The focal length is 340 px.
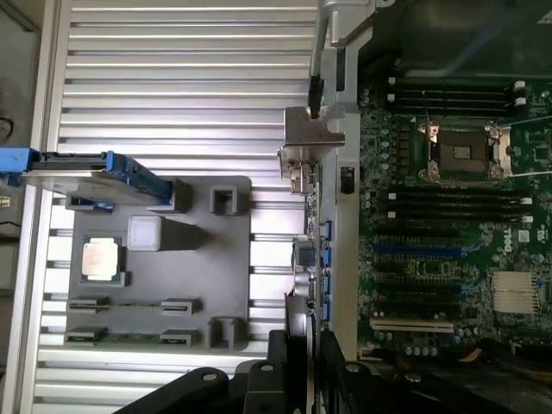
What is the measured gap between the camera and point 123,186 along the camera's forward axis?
308 mm

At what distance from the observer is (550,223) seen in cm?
38.1

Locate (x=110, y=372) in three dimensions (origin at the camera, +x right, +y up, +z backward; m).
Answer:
(-0.198, -0.194, -0.404)

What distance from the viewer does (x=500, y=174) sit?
38.2 cm

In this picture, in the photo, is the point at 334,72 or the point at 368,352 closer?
the point at 334,72

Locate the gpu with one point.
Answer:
[309, 142]

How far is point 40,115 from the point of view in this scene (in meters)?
0.444

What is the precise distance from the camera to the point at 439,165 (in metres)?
0.391

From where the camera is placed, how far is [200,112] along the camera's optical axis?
0.438 m

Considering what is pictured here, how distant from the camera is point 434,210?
38.6 centimetres

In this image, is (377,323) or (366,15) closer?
(366,15)

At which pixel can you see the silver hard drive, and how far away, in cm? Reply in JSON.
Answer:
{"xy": [83, 175], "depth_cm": 27.3}

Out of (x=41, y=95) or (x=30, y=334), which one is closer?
(x=30, y=334)

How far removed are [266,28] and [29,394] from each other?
0.543 meters

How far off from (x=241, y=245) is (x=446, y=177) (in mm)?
253

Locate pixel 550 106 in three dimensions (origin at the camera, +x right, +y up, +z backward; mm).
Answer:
(325, 123, -396)

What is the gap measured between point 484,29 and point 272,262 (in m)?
0.323

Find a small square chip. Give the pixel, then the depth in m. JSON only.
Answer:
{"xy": [104, 260], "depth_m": 0.398}

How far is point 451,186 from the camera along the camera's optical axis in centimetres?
38.8

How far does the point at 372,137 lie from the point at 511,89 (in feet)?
0.556
